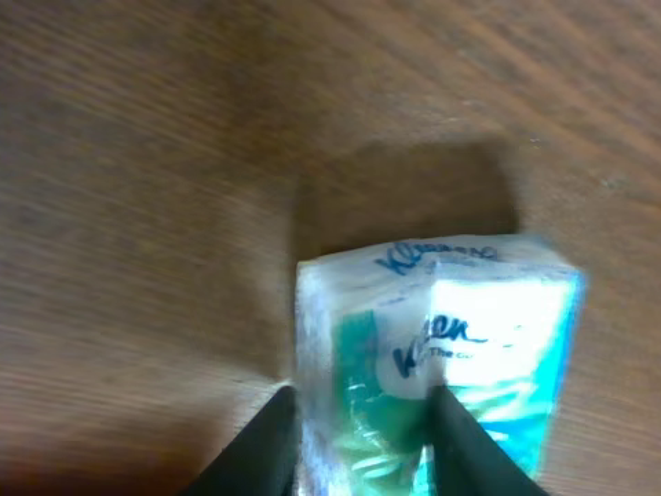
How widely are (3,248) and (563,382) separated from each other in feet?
0.454

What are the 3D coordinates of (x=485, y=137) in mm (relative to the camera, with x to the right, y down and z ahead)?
(33, -24, 93)

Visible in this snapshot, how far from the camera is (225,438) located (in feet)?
0.353

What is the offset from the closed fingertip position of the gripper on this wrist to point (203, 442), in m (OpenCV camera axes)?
(-0.036, 0.011, 0.012)

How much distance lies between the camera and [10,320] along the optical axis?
0.087m

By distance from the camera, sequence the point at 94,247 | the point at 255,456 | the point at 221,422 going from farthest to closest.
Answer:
1. the point at 221,422
2. the point at 94,247
3. the point at 255,456

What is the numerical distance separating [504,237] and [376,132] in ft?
0.128

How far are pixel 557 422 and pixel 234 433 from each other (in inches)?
3.73

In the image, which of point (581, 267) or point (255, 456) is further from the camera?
point (581, 267)

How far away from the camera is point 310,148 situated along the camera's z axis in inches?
3.41

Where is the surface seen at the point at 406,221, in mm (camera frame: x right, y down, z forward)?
(17, -6, 96)

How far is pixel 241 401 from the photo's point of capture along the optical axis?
0.105m

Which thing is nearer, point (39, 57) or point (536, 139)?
point (39, 57)

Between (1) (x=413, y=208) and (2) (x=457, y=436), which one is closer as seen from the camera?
(2) (x=457, y=436)

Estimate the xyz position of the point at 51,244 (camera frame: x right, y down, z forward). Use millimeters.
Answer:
(-50, -1, 84)

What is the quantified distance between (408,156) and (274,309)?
43 mm

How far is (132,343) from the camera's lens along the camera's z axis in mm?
94

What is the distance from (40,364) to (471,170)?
9.6cm

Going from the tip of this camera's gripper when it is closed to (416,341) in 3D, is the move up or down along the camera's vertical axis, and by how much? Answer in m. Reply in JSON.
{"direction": "up", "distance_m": 0.018}

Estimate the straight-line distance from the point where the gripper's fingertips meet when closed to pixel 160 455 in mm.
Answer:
48

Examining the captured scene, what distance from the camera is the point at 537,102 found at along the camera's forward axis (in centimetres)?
9.3

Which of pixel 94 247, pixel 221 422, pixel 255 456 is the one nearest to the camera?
pixel 255 456

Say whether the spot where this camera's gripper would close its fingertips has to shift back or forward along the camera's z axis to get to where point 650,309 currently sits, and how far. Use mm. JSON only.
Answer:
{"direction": "forward", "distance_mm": 28}

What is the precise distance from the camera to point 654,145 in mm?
103

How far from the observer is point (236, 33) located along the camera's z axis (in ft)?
0.252

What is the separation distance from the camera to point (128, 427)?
101 mm

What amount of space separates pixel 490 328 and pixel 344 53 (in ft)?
0.188
